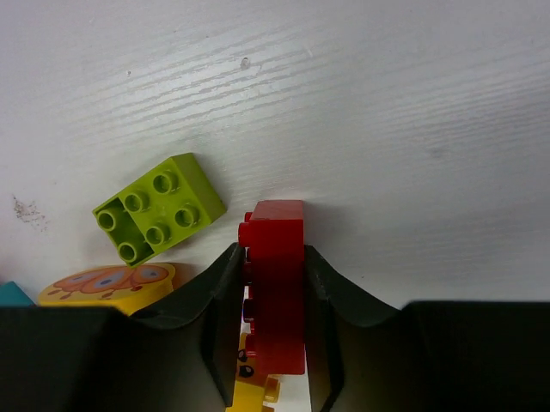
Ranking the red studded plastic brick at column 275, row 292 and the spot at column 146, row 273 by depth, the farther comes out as the spot at column 146, row 273.
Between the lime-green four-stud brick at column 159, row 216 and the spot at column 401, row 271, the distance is 10.5 centimeters.
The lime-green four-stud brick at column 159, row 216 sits 14.0 centimeters from the camera.
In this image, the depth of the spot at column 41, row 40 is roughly 15.2 centimeters.
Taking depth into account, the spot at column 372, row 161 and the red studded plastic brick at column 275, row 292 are 6.4 centimeters apart.
